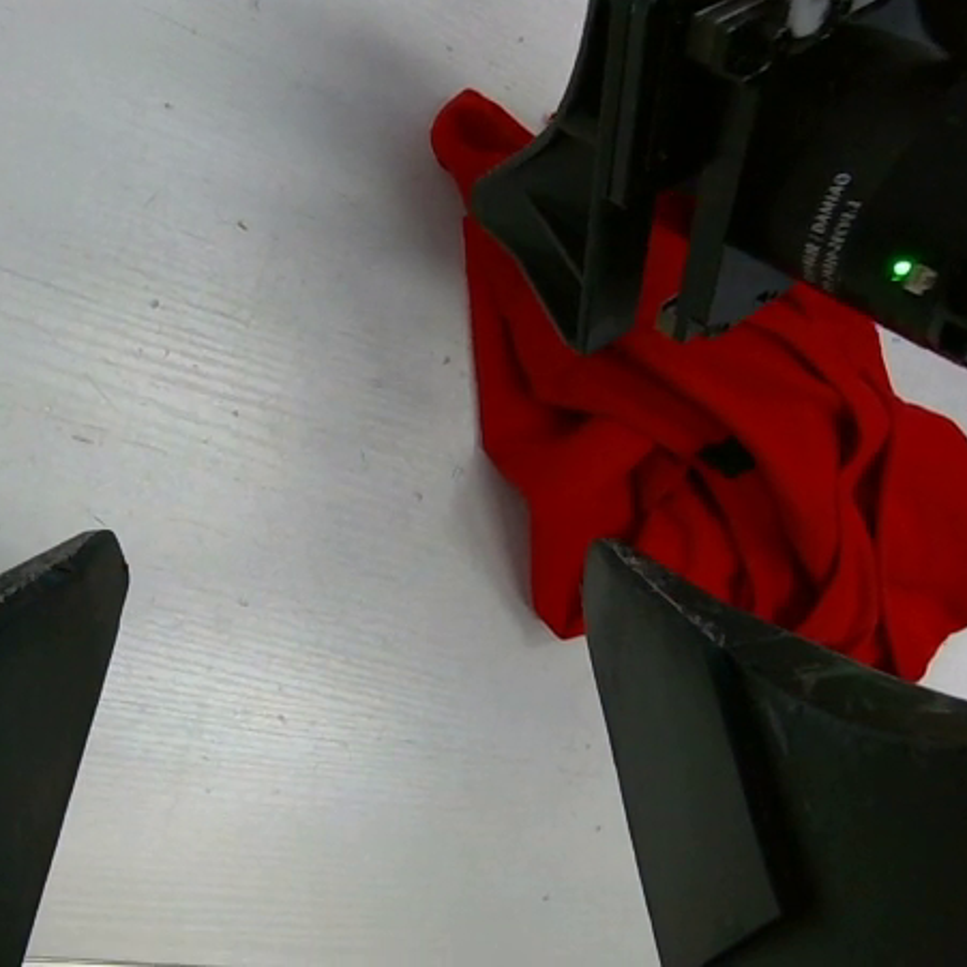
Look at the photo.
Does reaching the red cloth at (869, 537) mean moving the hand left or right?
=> Confirmed: right.
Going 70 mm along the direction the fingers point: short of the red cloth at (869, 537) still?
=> yes
